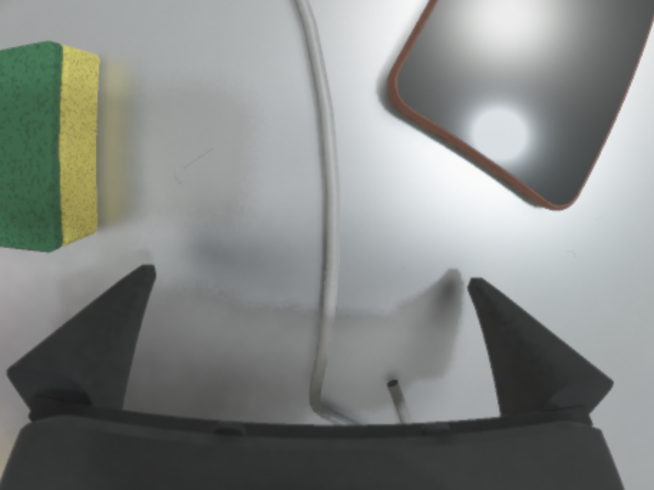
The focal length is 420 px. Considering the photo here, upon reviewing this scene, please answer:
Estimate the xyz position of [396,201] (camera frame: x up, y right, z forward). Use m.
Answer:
(0.013, 0.020, 0.122)

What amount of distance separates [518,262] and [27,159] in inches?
5.82

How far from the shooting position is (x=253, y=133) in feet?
0.385

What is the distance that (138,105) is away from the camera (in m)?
0.115

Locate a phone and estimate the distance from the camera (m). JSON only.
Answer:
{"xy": [537, 39], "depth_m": 0.101}

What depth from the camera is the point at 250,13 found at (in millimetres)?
109

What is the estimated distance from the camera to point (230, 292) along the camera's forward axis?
0.423 ft

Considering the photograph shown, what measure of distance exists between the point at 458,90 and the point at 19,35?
0.480 feet

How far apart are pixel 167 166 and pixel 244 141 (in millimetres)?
25

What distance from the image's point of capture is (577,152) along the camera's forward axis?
109 millimetres

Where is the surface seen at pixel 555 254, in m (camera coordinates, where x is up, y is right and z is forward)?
(-0.003, 0.075, 0.125)

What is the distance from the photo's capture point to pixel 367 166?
0.391 ft

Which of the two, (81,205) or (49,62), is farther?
(81,205)

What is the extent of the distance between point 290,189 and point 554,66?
8.7 centimetres

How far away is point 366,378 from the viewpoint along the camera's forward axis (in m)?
0.136

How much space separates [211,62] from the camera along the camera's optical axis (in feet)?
0.368
